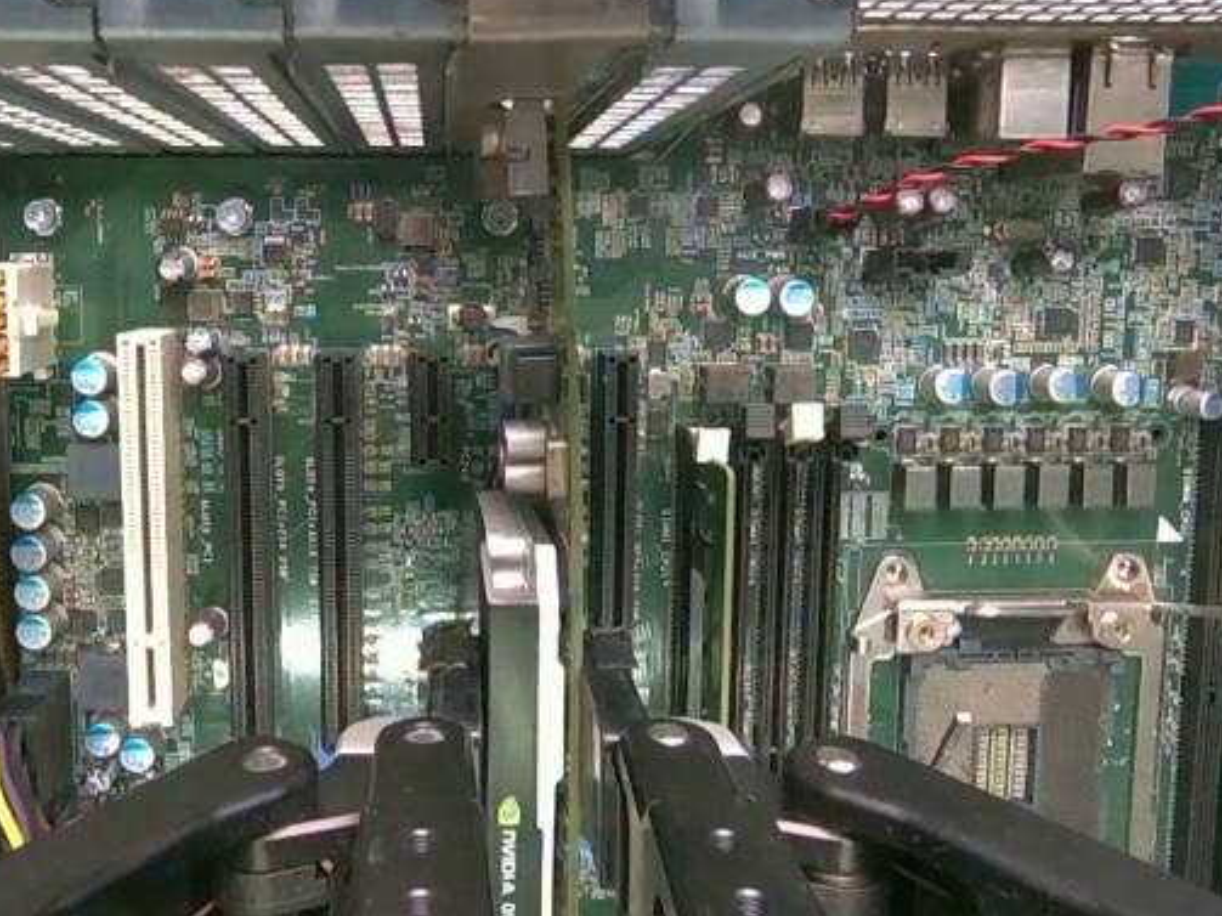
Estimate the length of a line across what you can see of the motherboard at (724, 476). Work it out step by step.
Physical size ≈ 27.5 cm
Edge pixels: (10, 450), (1197, 494)
Size in the image = sqrt((1197 - 10)^2 + (494 - 450)^2) = 1188 px
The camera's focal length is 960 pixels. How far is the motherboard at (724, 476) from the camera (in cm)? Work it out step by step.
Depth = focal length * physical size / size in the image = 960 * 27.5 / 1188 = 22.2 cm
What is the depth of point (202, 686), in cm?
21.9
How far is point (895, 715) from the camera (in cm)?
22.5
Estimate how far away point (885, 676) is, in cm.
22.4
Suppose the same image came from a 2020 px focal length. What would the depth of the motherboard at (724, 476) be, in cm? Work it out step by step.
Depth = focal length * physical size / size in the image = 2020 * 27.5 / 1188 = 46.8 cm
